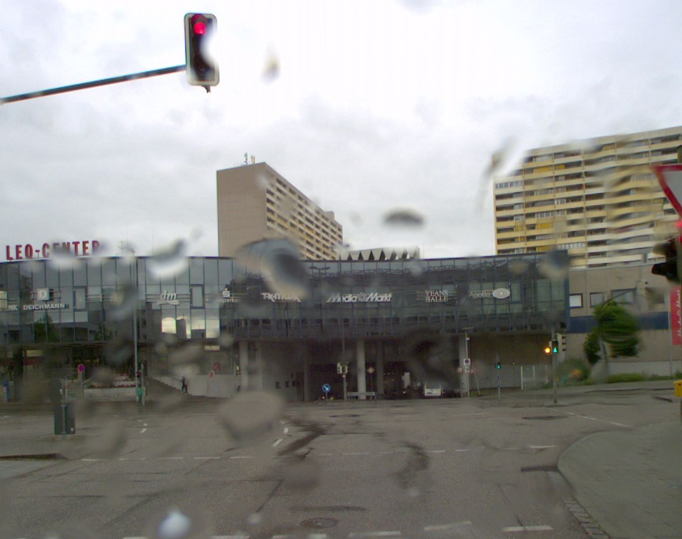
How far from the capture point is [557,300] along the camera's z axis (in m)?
46.3

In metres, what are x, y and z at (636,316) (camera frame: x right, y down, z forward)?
(28.98, 4.64, 50.59)

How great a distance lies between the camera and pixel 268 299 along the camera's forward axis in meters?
45.5

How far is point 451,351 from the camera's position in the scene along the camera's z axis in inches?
2179

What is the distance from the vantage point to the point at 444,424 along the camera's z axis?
13970 millimetres

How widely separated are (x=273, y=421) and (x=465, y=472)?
444 inches

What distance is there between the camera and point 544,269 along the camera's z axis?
47.0 m

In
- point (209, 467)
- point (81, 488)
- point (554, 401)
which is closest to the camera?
point (81, 488)

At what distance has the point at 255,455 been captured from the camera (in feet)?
30.0

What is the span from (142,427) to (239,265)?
1160 inches

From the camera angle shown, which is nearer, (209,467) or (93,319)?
(209,467)

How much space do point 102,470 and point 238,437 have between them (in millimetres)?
4642

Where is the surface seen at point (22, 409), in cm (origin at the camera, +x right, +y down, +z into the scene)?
(-2345, 1005, 3622)

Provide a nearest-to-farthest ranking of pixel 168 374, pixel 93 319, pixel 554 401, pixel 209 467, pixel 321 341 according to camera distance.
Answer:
pixel 209 467, pixel 554 401, pixel 93 319, pixel 168 374, pixel 321 341

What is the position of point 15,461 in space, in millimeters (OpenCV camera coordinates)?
(-5973, 3439, 8842)

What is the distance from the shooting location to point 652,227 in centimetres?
681

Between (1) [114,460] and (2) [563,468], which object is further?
(1) [114,460]

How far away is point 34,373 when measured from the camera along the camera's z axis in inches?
1779

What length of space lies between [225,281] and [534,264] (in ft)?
90.7

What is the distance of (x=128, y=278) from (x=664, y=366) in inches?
1971

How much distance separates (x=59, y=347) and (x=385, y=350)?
33281 millimetres

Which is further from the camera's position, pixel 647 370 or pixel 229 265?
pixel 647 370

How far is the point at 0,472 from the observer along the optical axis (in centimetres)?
775
